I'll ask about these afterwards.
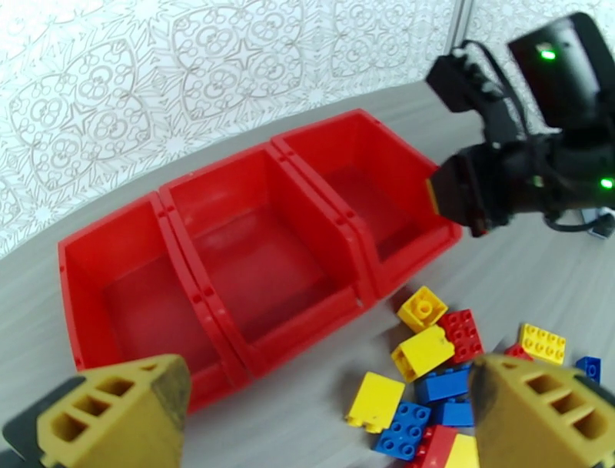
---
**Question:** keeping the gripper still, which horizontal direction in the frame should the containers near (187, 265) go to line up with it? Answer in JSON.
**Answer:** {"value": "right"}

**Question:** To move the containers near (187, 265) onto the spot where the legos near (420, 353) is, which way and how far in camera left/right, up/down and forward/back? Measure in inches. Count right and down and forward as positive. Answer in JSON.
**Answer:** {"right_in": 7.0, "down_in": 2.9, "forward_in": 0.4}

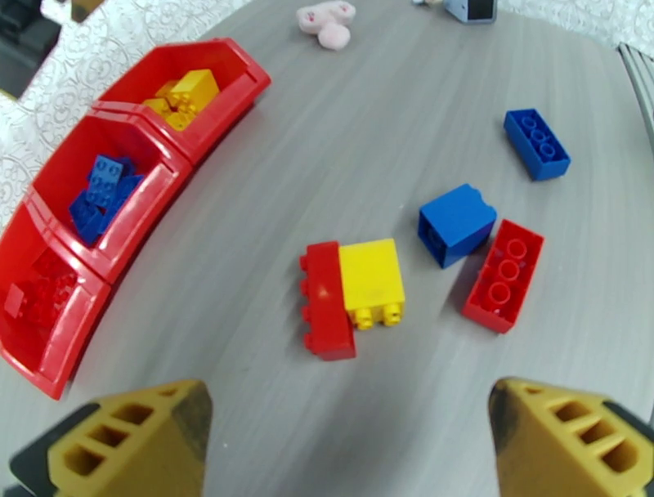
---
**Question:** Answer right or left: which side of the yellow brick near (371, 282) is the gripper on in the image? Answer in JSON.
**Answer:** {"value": "left"}

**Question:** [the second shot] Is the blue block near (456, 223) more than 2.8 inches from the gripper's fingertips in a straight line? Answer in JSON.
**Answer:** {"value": true}

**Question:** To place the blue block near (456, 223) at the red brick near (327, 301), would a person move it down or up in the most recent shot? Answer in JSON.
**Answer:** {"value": "down"}

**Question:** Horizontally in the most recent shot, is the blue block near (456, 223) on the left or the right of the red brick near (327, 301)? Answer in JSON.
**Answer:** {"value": "right"}

